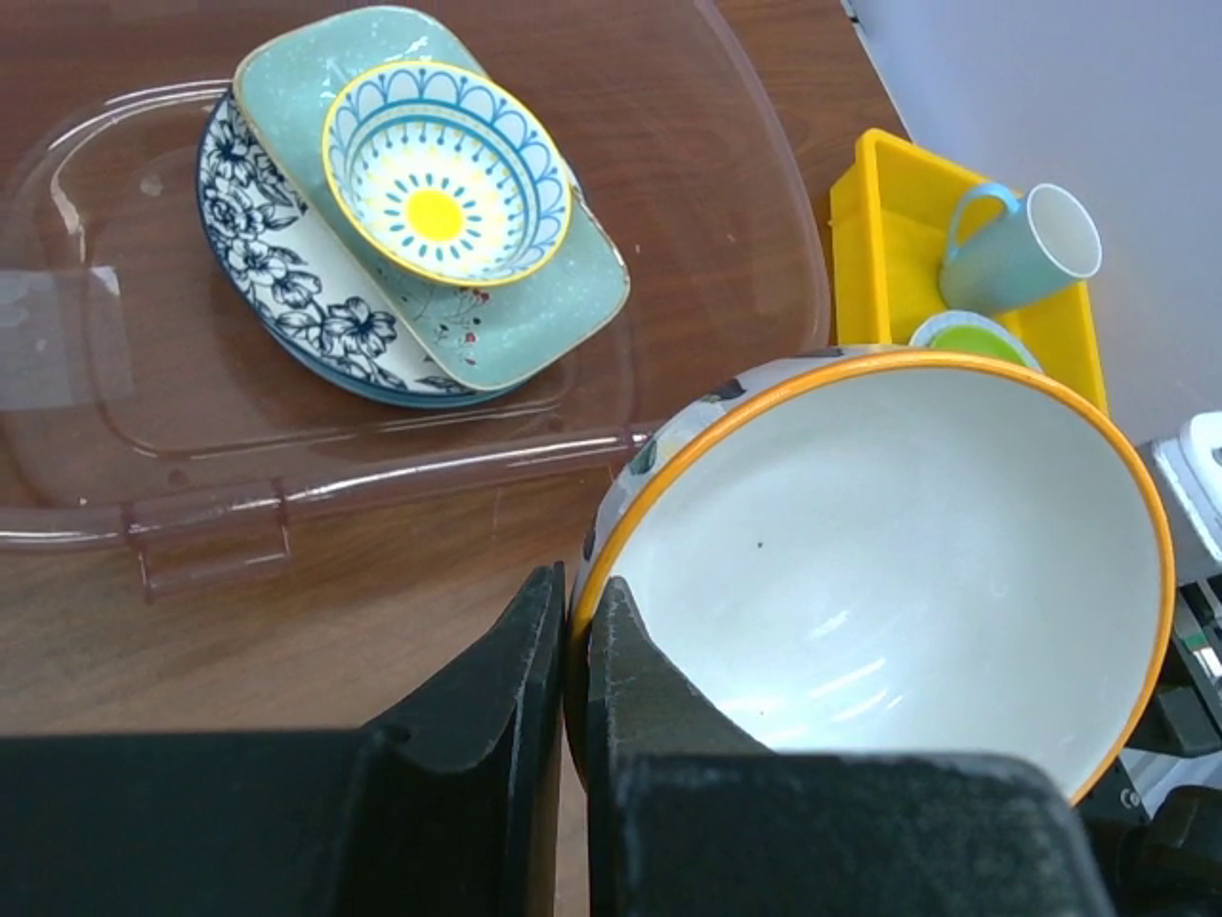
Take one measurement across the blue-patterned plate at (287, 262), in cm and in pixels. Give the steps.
Real span ~ 16.2 cm
Edge pixels: (199, 158), (430, 408)
Span in the image = sqrt((430 - 199)**2 + (408 - 158)**2) = 340 px
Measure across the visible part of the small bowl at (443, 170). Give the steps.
Real span ~ 12.1 cm
Edge pixels: (354, 81), (539, 266)
Span in the image = sqrt((539 - 354)**2 + (266 - 81)**2) = 262 px
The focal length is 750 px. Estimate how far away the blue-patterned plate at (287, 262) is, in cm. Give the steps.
Depth = focal length * real span / span in the image = 750 * 16.2 / 340 = 35.7 cm
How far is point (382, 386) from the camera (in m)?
0.374
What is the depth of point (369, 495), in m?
0.260
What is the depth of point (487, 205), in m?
0.414
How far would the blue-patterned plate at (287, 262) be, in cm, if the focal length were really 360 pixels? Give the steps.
Depth = focal length * real span / span in the image = 360 * 16.2 / 340 = 17.2 cm
